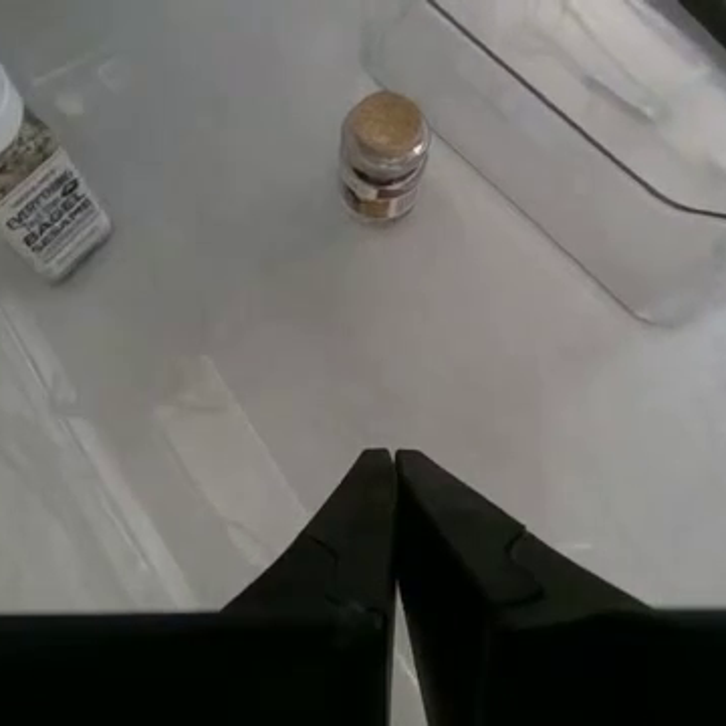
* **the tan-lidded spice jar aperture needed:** 37 mm
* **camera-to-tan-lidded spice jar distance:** 281 mm
